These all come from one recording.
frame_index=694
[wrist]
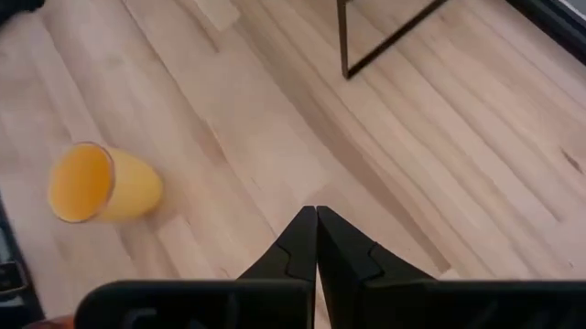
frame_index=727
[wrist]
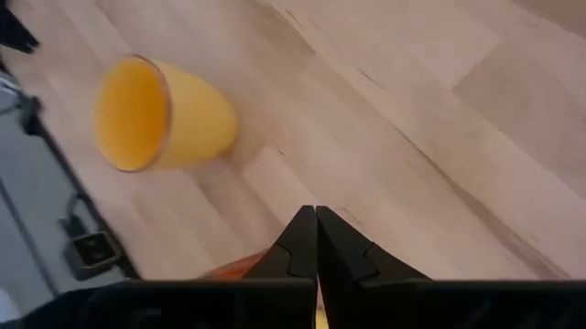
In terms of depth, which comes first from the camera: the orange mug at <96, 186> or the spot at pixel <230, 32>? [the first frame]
Comparing the orange mug at <96, 186> and the spot at pixel <230, 32>, the smaller distance from the camera belongs to the orange mug at <96, 186>.
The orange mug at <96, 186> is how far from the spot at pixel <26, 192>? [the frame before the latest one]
The spot at pixel <26, 192> and the orange mug at <96, 186> are 0.207 metres apart.
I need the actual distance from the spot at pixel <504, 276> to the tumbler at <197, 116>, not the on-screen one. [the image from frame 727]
A string stretched from the spot at pixel <504, 276> to the tumbler at <197, 116> would measure 0.260 metres.
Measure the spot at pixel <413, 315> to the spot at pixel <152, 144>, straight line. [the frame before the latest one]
Straight-line distance, the spot at pixel <413, 315> to the spot at pixel <152, 144>: 0.440 metres.
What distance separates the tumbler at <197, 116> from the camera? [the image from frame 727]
The z-distance from the camera to the tumbler at <197, 116> is 0.231 metres.
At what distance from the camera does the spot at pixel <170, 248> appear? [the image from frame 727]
Looking through the camera, the spot at pixel <170, 248> is about 0.346 metres away.
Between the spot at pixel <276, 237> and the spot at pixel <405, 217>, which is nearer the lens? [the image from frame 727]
Between the spot at pixel <405, 217> and the spot at pixel <276, 237>, the one more in the foreground is the spot at pixel <405, 217>.
